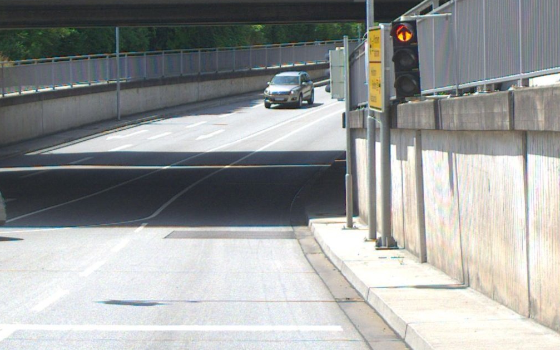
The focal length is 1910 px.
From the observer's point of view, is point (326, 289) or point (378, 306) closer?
point (378, 306)

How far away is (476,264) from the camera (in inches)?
847

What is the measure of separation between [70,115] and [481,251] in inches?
2313

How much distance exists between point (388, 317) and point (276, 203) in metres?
27.9

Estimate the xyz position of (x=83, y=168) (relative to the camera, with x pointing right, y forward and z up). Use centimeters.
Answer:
(-628, 6093, 21)

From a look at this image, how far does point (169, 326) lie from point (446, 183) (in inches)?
292

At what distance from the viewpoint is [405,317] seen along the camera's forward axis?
18.1 metres

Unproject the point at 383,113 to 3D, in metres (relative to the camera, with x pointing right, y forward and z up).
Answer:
(1.85, 34.11, 1.08)

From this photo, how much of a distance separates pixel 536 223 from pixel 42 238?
18.9 meters

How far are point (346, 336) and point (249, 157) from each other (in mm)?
49629

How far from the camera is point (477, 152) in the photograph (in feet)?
68.9

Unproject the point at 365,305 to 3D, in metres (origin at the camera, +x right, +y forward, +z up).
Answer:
(0.93, 20.65, -1.41)

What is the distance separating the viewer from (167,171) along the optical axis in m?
60.5

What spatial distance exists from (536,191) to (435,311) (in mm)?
1925

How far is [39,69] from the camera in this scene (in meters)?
75.0

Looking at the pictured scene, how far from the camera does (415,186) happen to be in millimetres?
29293

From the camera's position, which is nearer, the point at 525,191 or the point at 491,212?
the point at 525,191

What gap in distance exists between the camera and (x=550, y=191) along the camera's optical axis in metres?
15.9

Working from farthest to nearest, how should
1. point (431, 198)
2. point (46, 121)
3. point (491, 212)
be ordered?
point (46, 121)
point (431, 198)
point (491, 212)

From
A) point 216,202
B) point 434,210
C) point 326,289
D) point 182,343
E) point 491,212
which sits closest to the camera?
point 182,343

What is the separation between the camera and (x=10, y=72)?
233 ft

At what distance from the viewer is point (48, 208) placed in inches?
1723

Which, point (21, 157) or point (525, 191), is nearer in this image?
point (525, 191)
